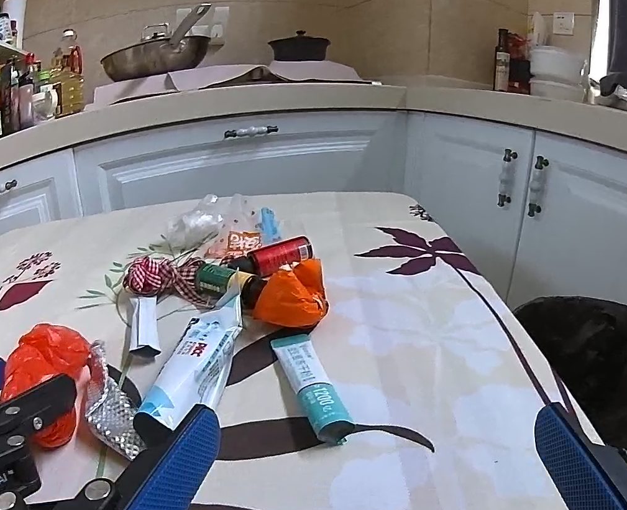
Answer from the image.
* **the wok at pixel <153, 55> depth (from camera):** 82 centimetres
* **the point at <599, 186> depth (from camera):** 50 centimetres
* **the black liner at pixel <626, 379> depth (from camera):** 35 centimetres
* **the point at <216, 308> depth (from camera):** 24 centimetres
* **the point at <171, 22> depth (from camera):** 105 centimetres
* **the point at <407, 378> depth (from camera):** 20 centimetres
